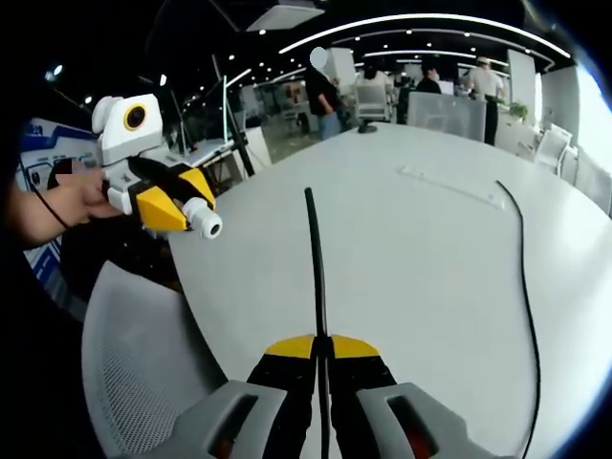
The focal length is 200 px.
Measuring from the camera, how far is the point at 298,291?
0.29m

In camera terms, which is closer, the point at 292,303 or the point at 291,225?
the point at 292,303

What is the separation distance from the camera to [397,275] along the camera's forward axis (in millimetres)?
274

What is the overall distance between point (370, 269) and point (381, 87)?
2.76 meters

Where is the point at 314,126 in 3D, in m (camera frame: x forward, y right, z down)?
(4.028, -0.023, -2.472)

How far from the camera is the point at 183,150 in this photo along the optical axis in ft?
3.87

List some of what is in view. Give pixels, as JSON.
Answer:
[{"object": "cable", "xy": [316, 256]}, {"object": "mesh chair", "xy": [142, 382]}]

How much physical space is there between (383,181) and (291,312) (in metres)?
0.39

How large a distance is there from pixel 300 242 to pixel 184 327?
272 mm

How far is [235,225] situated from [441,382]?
0.50 meters

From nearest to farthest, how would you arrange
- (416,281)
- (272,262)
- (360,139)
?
(416,281), (272,262), (360,139)

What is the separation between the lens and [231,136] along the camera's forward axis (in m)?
0.69

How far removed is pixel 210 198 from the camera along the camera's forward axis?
0.14 meters

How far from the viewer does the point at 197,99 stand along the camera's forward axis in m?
3.59

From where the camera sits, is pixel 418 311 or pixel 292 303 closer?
pixel 418 311

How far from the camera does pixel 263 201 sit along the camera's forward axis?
52.4cm

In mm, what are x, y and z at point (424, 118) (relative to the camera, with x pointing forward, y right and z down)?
(839, 589, -648)

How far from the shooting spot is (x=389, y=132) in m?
0.84
